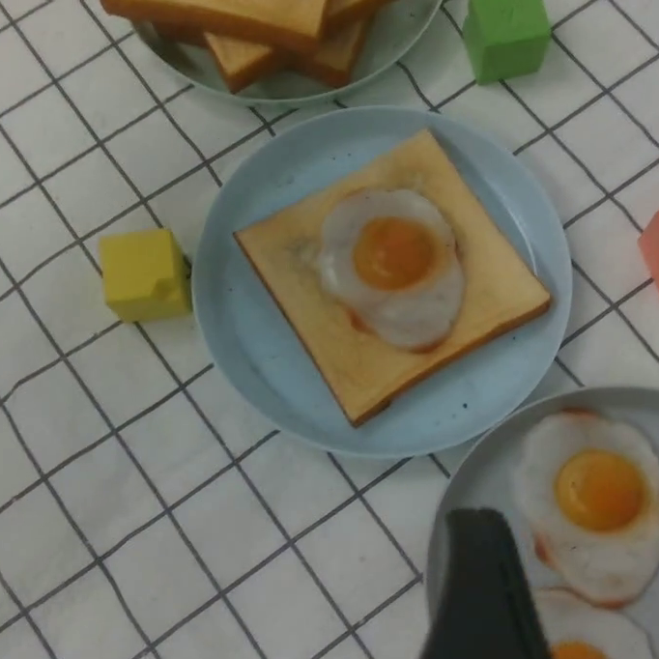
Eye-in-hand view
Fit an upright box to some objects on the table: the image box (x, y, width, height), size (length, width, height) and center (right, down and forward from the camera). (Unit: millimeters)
- yellow cube: [100, 228, 91, 94]; [40, 40, 33]; [-91, -24, 445] mm
- light blue plate: [192, 107, 380, 350]; [188, 181, 15]; [25, -27, 450] mm

